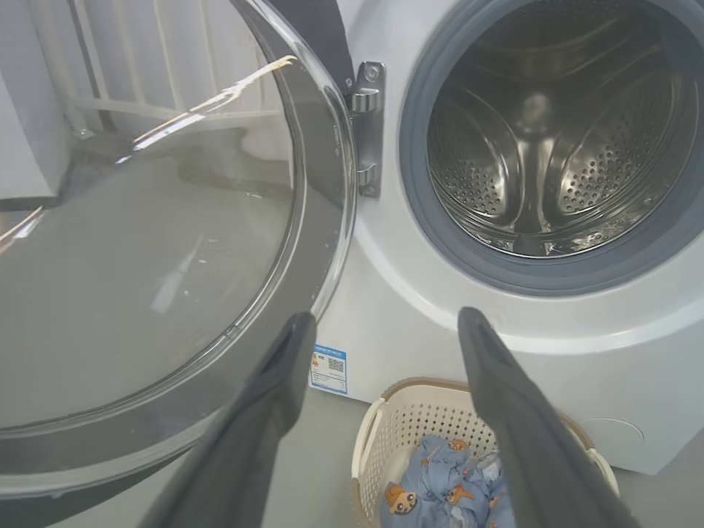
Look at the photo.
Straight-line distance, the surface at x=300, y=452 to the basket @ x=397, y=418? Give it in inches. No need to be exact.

6

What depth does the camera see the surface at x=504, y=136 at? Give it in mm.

604

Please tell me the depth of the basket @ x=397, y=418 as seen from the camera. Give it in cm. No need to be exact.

52

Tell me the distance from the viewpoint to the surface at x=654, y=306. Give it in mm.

361

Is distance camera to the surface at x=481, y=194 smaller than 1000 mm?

yes

